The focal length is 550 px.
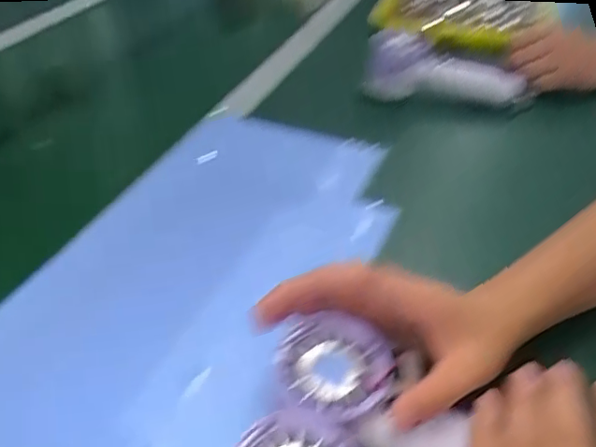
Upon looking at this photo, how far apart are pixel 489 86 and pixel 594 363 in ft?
1.379

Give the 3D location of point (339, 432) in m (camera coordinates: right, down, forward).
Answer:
(0.021, 0.105, 0.274)

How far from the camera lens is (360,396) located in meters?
0.295

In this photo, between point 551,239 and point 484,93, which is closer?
point 551,239

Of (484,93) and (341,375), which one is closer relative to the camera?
(341,375)

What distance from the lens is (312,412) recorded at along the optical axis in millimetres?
281

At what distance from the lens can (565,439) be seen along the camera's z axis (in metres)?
0.207

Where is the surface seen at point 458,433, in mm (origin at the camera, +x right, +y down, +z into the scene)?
(87, 114, 296)

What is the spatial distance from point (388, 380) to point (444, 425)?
0.125ft

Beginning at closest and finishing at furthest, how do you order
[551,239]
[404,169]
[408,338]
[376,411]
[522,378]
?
[522,378], [376,411], [408,338], [551,239], [404,169]

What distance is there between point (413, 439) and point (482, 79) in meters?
0.530

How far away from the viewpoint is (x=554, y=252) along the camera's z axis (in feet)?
1.259

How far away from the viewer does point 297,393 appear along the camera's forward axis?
29.2 centimetres

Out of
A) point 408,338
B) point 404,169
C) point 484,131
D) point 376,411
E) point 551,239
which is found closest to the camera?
point 376,411

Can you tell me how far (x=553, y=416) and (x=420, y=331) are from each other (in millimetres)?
108

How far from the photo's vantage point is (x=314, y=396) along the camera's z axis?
292mm

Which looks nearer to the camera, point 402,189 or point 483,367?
point 483,367

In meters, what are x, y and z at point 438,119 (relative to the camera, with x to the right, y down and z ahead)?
(0.172, -0.128, 0.670)

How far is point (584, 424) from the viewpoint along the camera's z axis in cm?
20.7

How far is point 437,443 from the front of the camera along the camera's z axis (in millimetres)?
295

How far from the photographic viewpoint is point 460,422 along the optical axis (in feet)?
0.973

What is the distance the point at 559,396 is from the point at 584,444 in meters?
0.026

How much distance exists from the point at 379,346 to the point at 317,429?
0.208ft
